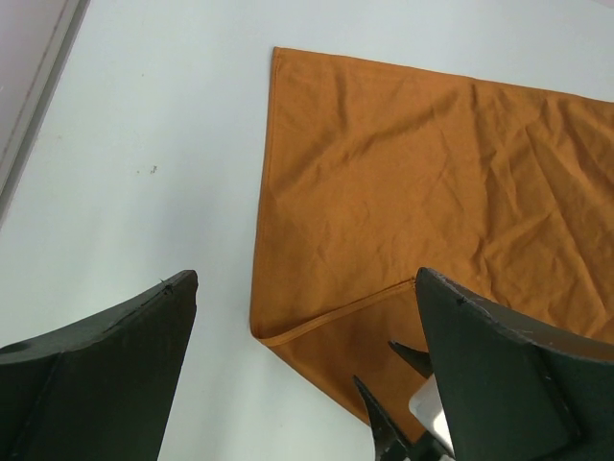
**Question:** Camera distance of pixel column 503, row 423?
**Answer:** About 8.4 centimetres from the camera.

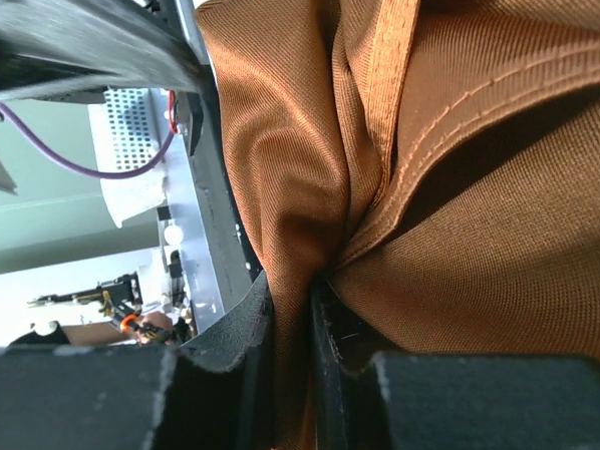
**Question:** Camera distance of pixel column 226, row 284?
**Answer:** About 34.4 centimetres from the camera.

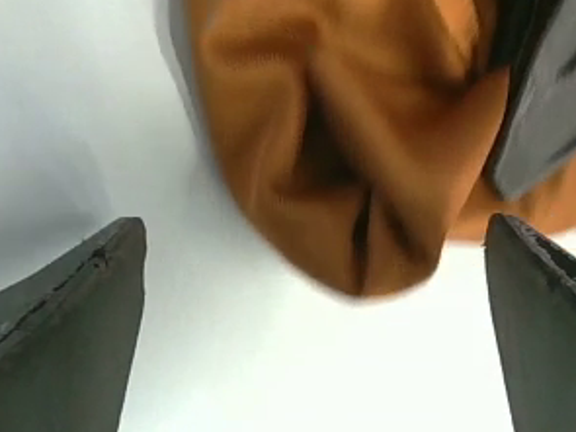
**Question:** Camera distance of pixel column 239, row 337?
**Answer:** About 18.7 centimetres from the camera.

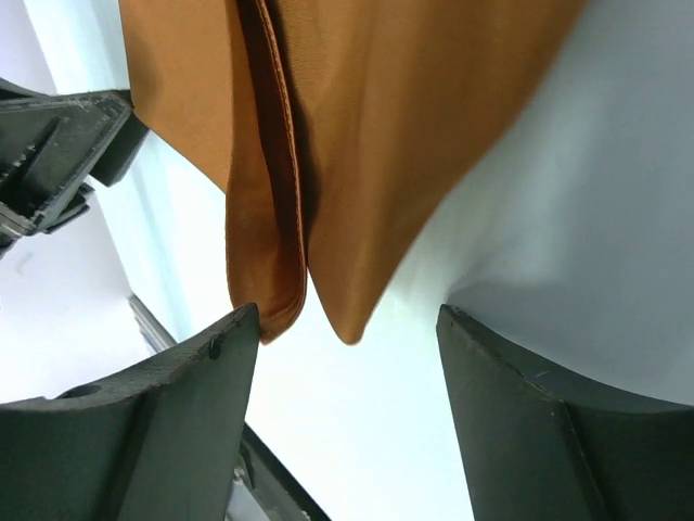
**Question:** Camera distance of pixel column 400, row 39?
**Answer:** About 9.8 centimetres from the camera.

